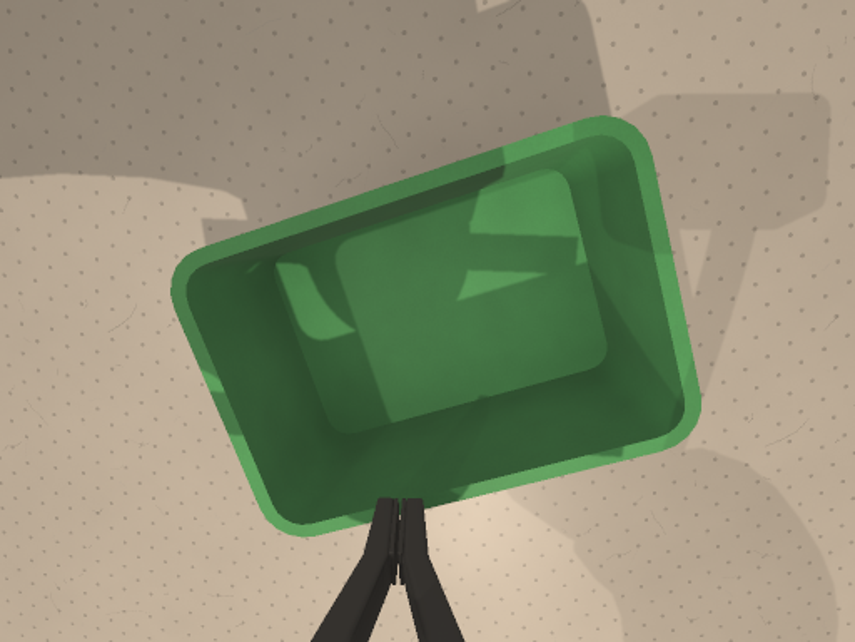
(1) If the end effector travels 60 mm straight along where it's pointed, does it stop short of the spot at pixel (289, 455)?
(1) Yes (2) No
Solution: 2
(2) Operator check: the bin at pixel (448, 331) left or right of TCP?
(1) right (2) left
Solution: 1
(3) Sideways adjustment for the spot at pixel (289, 455)?
(1) right 44 mm (2) left 44 mm
Solution: 2
(4) The spot at pixel (490, 270) and the spot at pixel (383, 340), which one is more close to the robot fingers?
(1) the spot at pixel (383, 340) (2) the spot at pixel (490, 270)
Solution: 1
(5) Ignoring left-right and up-down, how far ahead of the fingers along the gripper's pointing direction is the bin?
(1) 41 mm (2) 81 mm
Solution: 2
